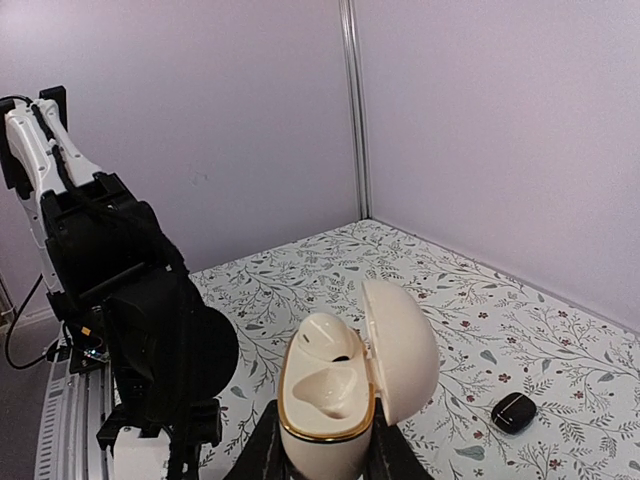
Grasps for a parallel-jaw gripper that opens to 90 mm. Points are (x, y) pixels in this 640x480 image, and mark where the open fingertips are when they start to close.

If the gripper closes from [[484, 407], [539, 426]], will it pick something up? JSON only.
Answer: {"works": true}

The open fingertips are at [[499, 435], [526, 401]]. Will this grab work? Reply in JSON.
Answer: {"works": true}

